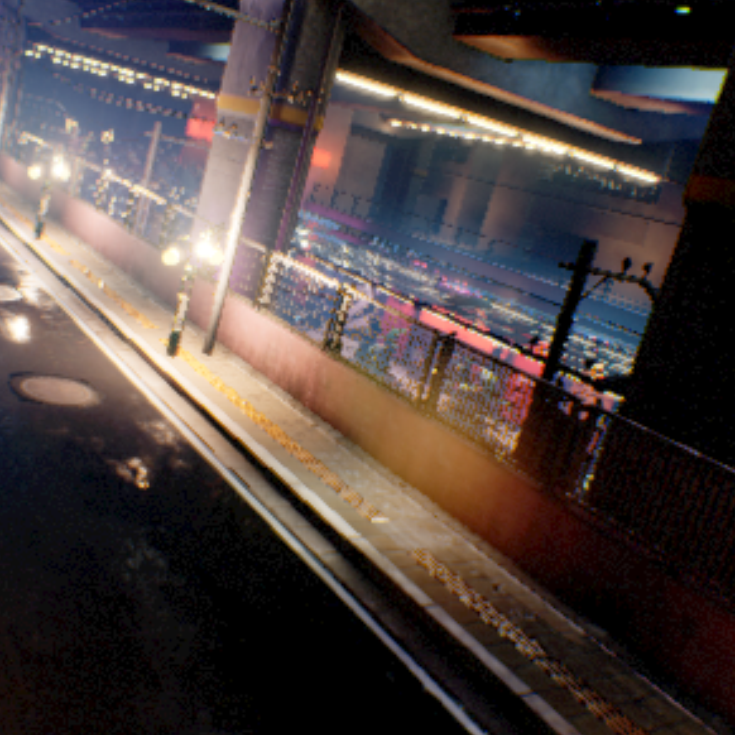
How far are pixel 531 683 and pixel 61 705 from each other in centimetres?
425

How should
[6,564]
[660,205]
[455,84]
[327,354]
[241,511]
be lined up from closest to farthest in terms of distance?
1. [6,564]
2. [241,511]
3. [327,354]
4. [455,84]
5. [660,205]

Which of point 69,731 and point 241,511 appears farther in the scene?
point 241,511

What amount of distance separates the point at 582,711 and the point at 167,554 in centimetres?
426

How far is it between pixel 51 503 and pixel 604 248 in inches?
2277

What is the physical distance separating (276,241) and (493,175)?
58.2 meters

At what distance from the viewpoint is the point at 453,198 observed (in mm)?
73825

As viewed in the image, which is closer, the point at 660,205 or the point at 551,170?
the point at 660,205

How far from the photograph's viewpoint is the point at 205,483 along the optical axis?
10425mm

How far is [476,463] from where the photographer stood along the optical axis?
10816 mm

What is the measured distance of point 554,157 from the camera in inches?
2588

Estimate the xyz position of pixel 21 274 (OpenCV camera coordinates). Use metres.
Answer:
(-8.34, -2.25, 18.53)

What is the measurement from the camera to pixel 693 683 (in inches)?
333

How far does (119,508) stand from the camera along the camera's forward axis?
912cm

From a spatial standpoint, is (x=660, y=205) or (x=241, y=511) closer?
(x=241, y=511)

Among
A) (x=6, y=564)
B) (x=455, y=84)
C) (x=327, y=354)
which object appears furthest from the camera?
(x=455, y=84)

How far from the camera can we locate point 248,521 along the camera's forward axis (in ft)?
32.0

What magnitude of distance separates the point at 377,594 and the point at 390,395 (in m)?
3.95

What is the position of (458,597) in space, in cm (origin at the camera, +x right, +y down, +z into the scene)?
(93, 247, 905)

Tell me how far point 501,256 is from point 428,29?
50.8 m

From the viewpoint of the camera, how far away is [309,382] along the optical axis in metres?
13.9

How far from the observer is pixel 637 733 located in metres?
7.59

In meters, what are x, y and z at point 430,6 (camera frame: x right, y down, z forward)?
(1.45, -8.78, 19.38)
